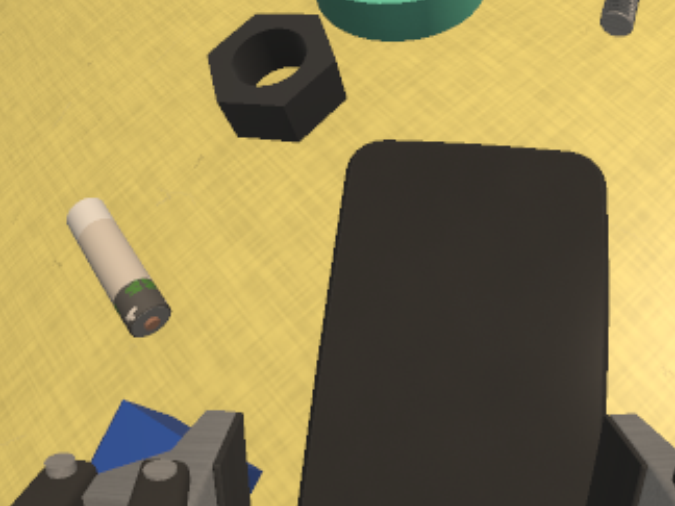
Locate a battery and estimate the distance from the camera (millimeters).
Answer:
(117, 267), 175 millimeters

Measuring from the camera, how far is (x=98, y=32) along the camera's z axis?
0.795 feet

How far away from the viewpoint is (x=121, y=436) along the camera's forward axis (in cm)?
13.5

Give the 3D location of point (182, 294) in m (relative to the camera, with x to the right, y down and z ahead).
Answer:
(-0.047, 0.012, 0.183)

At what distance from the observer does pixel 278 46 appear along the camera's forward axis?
0.658 ft

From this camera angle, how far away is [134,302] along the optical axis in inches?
6.64

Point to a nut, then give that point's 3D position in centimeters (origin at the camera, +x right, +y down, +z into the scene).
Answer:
(267, 55), at (-2.4, -6.8, 20.3)

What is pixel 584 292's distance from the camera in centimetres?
15.2

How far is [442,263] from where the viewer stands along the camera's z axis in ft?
0.532

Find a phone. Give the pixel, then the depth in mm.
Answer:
[457, 388], 148 mm

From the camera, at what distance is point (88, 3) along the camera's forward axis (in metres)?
0.254

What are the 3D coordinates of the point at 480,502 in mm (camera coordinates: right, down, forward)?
(34, 60, 136)

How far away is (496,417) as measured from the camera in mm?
143
